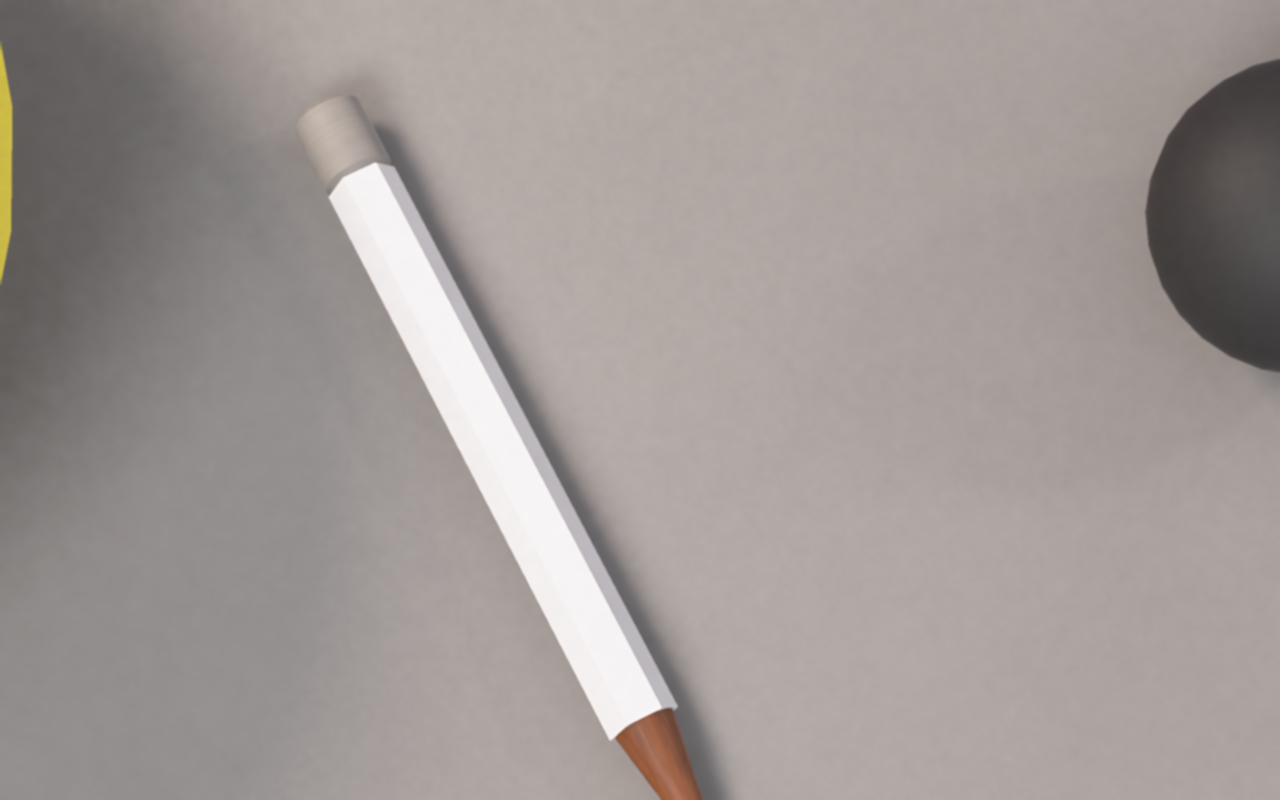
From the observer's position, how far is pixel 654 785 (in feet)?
1.54

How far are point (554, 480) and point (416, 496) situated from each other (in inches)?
0.79

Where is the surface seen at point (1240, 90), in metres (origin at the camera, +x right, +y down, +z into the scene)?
(0.079, -0.041, 0.470)

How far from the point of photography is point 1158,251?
476 millimetres

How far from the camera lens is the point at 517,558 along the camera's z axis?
0.48m

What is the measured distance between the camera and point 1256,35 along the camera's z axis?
511 millimetres

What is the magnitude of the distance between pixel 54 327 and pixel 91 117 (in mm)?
32

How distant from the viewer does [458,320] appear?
0.49m

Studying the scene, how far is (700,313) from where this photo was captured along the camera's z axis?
1.631 feet

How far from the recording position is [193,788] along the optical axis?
476 mm

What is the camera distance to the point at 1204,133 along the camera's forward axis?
0.47 meters

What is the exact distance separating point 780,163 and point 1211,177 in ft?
0.22

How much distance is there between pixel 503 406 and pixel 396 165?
43 mm

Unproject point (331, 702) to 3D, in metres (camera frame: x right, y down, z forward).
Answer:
(-0.041, 0.041, 0.479)

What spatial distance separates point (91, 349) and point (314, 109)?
45 millimetres

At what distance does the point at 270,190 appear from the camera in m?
0.50

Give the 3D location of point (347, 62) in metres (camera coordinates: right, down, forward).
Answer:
(-0.042, -0.048, 0.508)

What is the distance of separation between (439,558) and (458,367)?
0.086 feet
